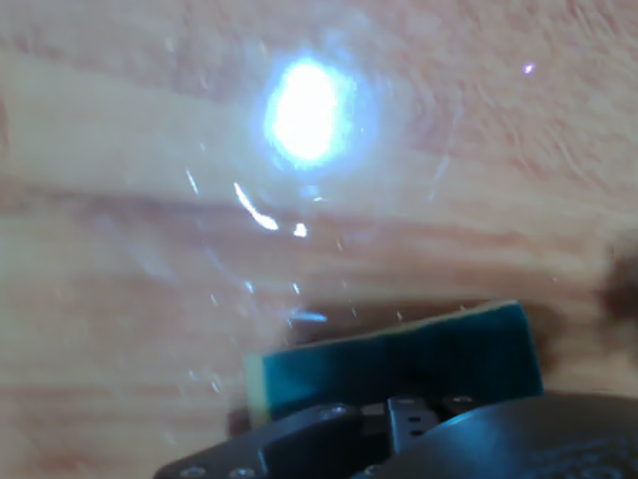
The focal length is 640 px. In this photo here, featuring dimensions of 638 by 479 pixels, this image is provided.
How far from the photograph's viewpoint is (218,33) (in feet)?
0.742

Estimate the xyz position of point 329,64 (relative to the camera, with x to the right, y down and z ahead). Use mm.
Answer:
(4, -61, 227)

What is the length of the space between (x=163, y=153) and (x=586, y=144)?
0.489 feet

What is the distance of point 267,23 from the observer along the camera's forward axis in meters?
0.226

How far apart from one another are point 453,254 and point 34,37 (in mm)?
166

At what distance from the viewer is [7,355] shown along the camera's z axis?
23.1 centimetres

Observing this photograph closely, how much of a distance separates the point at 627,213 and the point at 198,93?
0.157 m

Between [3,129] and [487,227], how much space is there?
0.575 ft

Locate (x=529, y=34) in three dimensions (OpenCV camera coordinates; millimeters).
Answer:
(73, -71, 227)

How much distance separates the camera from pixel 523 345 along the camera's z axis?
201 mm

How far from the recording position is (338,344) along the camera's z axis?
0.200 metres

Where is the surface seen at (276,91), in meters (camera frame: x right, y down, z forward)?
(-0.015, -0.052, 0.227)

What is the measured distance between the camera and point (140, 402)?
0.760 ft

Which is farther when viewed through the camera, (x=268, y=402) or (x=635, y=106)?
(x=635, y=106)

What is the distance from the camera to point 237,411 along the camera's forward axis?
0.232 meters

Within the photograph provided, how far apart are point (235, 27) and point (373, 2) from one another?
4.9 cm

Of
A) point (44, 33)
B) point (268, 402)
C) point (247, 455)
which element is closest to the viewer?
point (247, 455)

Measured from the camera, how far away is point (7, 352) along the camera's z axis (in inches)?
9.08

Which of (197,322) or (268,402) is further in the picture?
(197,322)

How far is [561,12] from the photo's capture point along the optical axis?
227 millimetres

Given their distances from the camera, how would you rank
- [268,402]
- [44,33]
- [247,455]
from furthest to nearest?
[44,33]
[268,402]
[247,455]

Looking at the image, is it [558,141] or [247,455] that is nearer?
[247,455]

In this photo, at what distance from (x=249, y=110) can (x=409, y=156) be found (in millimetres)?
59
